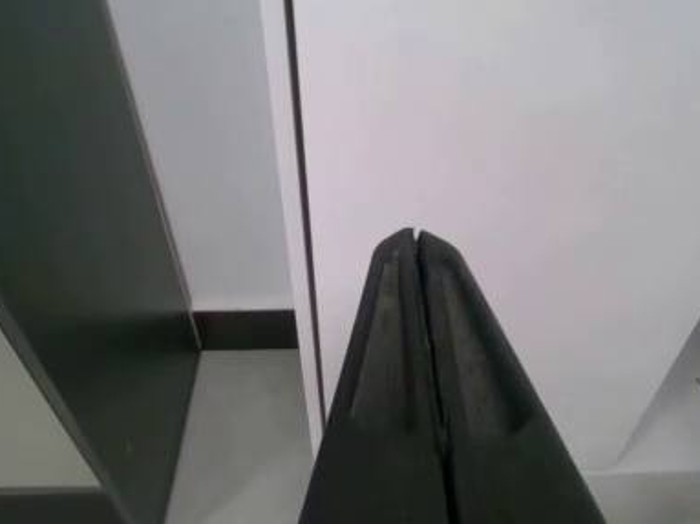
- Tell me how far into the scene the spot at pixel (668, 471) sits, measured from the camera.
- About 50.7 cm
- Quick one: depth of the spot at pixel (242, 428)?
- About 69.9 cm
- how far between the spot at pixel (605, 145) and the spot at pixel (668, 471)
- About 36.5 cm
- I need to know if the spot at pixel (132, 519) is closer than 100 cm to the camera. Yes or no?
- Yes
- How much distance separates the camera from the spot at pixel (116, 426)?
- About 51.6 cm
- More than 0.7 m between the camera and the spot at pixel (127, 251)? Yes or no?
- No
